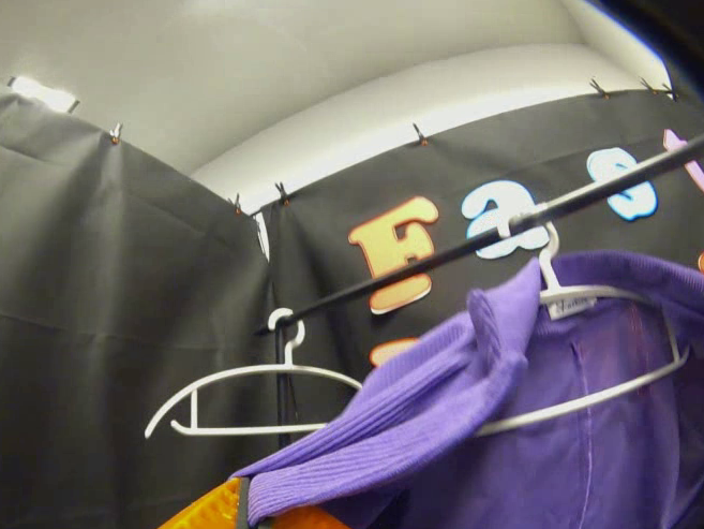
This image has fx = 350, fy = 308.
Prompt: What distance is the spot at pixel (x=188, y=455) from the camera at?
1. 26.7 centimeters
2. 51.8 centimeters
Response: 2

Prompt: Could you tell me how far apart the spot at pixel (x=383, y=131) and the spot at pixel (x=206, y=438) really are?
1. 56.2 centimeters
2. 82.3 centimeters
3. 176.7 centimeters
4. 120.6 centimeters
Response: 3

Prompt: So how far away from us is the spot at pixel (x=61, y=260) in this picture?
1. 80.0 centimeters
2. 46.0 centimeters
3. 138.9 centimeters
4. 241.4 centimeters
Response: 2

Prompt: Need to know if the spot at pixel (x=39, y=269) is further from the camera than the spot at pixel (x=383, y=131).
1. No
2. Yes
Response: 1

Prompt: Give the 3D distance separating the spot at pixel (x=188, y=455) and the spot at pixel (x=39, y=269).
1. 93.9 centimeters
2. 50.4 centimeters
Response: 2

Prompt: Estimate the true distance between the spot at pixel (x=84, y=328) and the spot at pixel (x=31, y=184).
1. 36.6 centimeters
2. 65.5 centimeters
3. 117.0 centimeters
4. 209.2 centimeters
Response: 1

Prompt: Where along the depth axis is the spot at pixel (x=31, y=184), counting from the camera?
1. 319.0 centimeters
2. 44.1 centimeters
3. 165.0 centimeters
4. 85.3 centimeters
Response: 2

